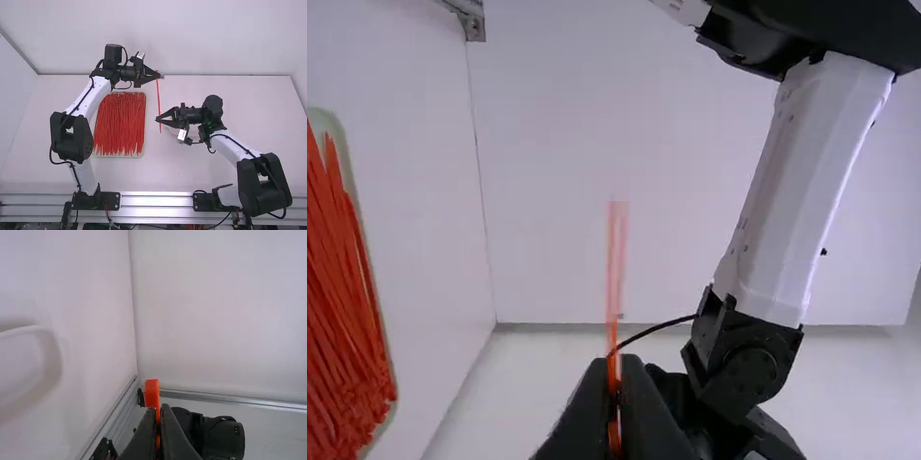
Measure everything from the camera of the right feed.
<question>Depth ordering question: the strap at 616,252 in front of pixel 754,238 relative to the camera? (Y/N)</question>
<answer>N</answer>
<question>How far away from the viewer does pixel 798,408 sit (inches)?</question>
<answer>28.2 inches</answer>
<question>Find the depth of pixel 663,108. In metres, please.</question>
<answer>0.766 metres</answer>
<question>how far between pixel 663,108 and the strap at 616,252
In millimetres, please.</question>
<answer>319 millimetres</answer>
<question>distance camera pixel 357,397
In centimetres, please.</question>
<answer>40.7 centimetres</answer>
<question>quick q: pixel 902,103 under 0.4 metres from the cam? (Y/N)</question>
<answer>N</answer>
